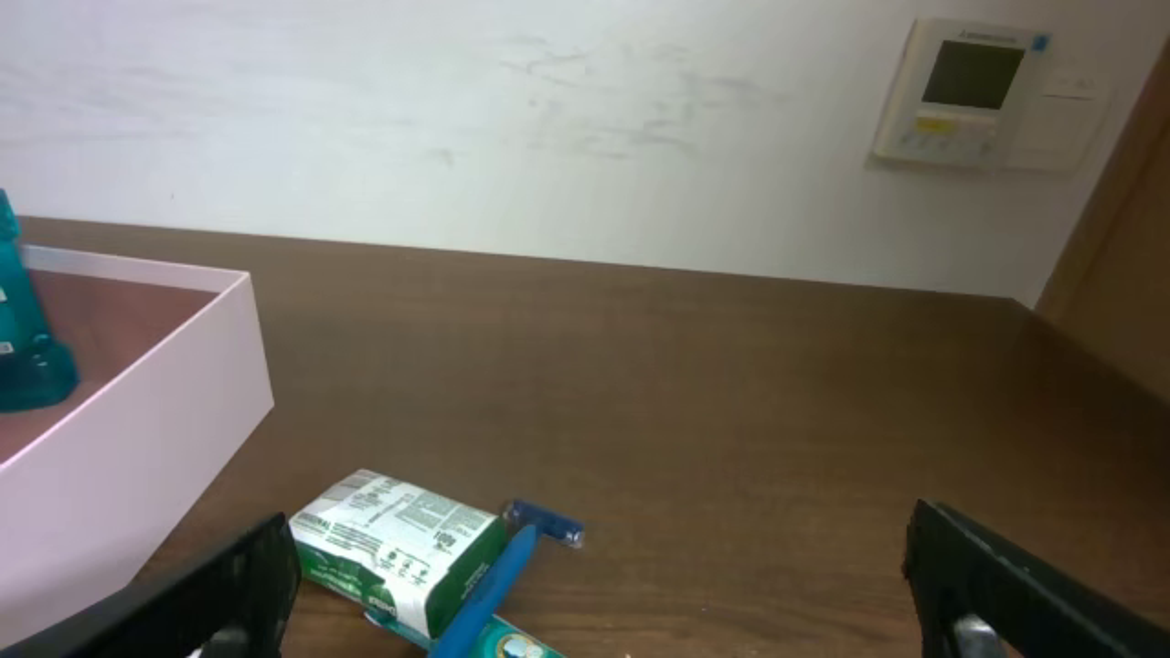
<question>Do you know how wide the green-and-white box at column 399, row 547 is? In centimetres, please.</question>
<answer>5.4</answer>
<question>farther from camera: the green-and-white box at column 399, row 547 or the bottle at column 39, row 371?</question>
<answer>bottle</answer>
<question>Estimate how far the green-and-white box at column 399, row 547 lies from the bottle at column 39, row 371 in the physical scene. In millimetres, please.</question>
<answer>258</answer>
